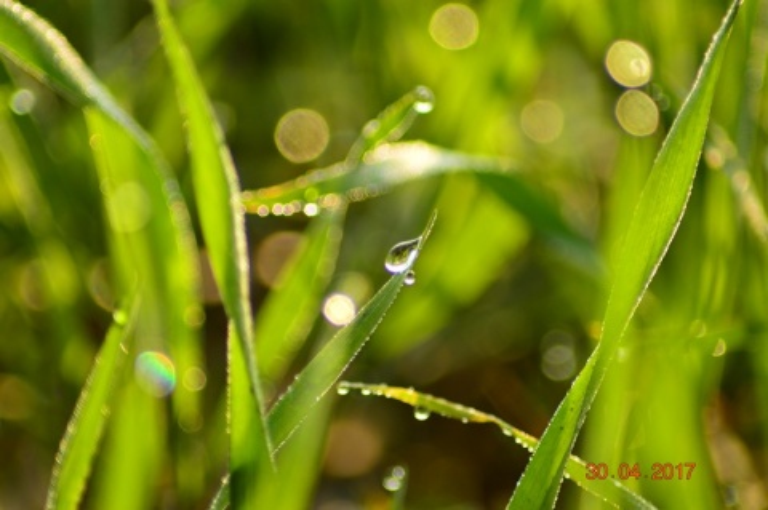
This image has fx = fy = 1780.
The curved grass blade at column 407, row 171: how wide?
0.5 cm
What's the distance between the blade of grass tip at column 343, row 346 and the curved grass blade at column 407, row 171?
4.8 cm
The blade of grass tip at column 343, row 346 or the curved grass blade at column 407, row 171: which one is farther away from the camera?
The curved grass blade
